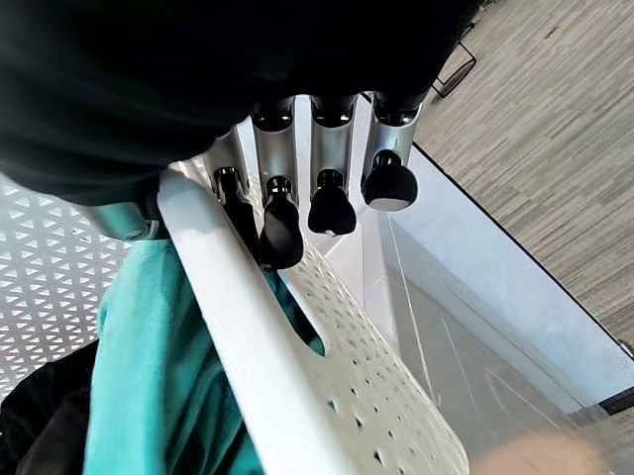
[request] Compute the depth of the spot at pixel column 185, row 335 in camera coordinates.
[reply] 103 millimetres
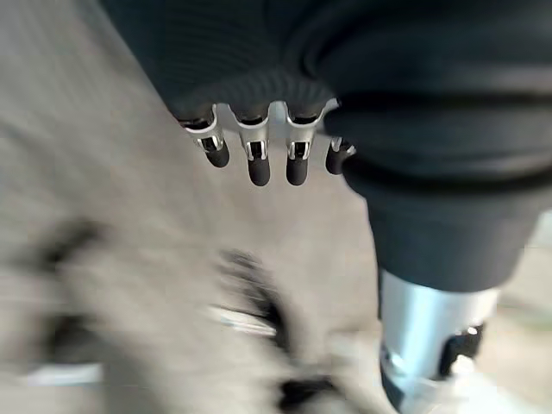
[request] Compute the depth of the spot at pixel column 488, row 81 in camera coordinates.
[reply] 38 millimetres
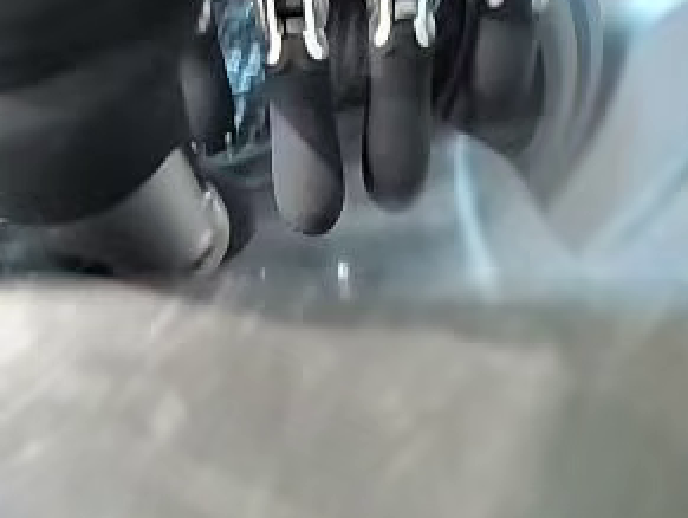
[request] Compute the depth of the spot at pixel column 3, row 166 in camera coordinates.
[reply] 79 millimetres
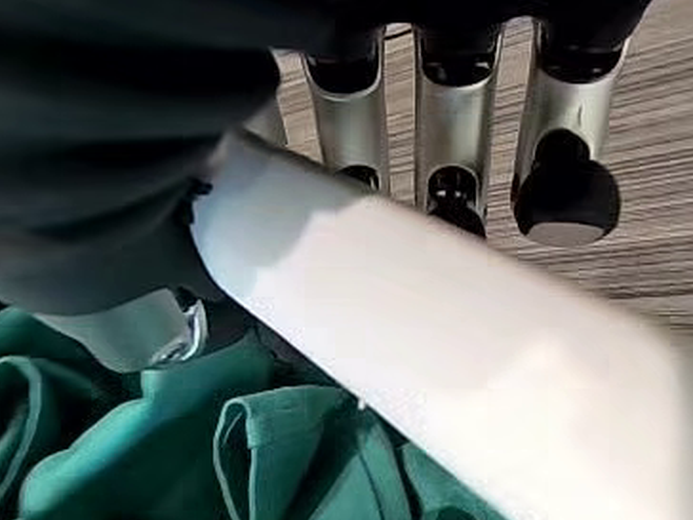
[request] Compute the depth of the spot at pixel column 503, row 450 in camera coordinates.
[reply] 61 millimetres
